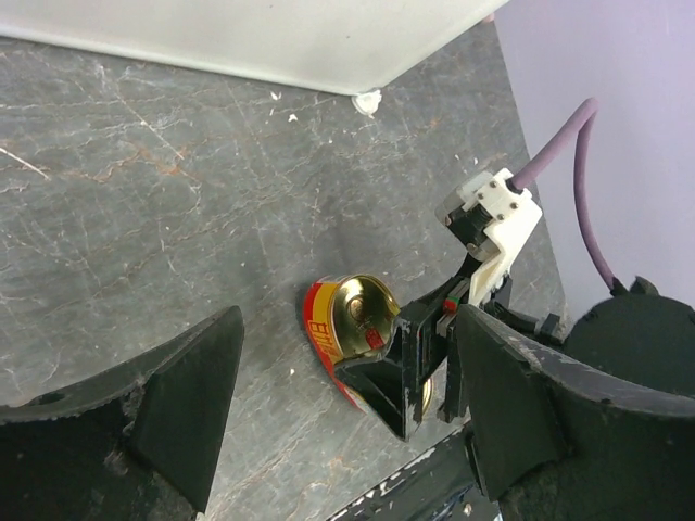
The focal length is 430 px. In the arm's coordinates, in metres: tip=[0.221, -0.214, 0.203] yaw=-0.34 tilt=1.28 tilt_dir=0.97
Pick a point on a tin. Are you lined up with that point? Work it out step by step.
Tin: pixel (351, 309)
Where the gripper would land if it went straight down: (166, 351)
Error right in the picture ≈ 0.117 m
Error up in the picture ≈ 0.035 m
Picture right, in the arm's axes = (cos(yaw), sin(yaw)) = (cos(-0.34), sin(-0.34)) = (0.943, -0.333)
Picture up, in the arm's axes = (-sin(yaw), cos(yaw)) = (0.333, 0.943)
Move = error right · picture right + error up · picture up = 0.117 · (0.943, -0.333) + 0.035 · (0.333, 0.943) = (0.122, -0.006) m
Target = tip + move = (0.221, -0.214) + (0.122, -0.006) = (0.343, -0.220) m
Length of the move = √(0.122² + (-0.006)²) = 0.122 m
Lined up (within 0.02 m)? 0.122 ≥ 0.02, so no
